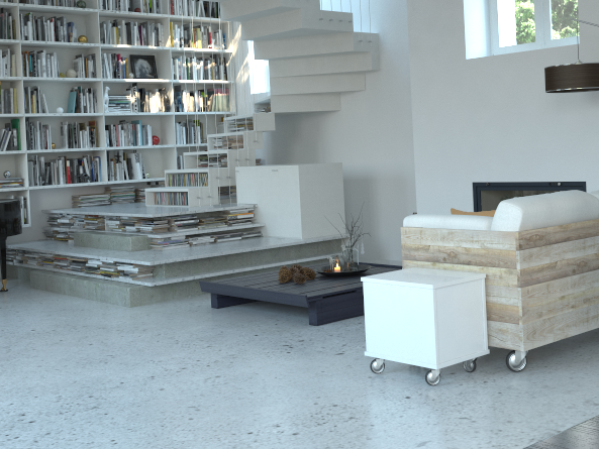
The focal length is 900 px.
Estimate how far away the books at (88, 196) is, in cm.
963.9
